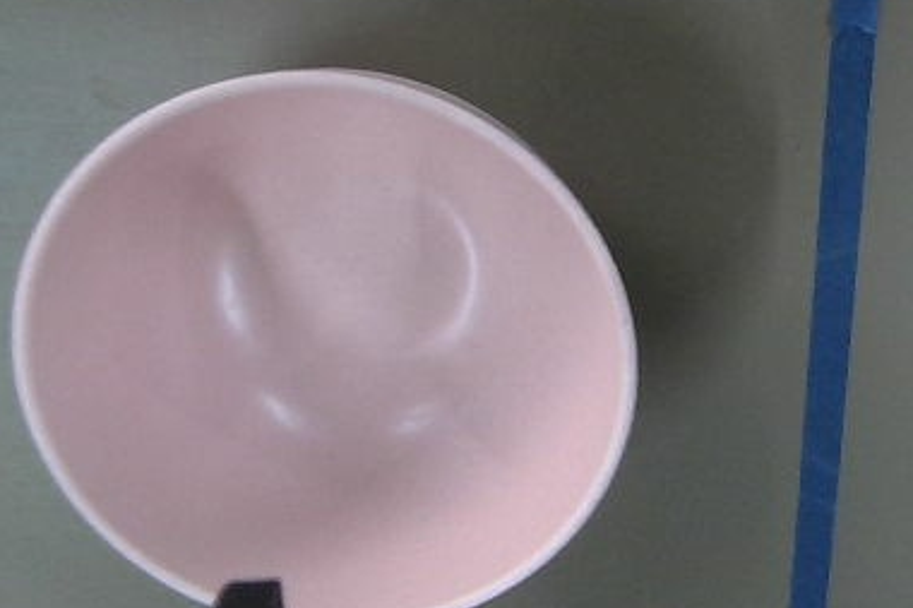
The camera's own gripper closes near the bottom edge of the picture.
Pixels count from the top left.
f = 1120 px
To bring the jaws onto the bowl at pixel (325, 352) vertically in the wrist view, the gripper should travel 1.0 cm up.
In the gripper's forward direction, the gap from the tips to the bowl measures 10.6 cm.
In this image, the bowl sits on the gripper's left.
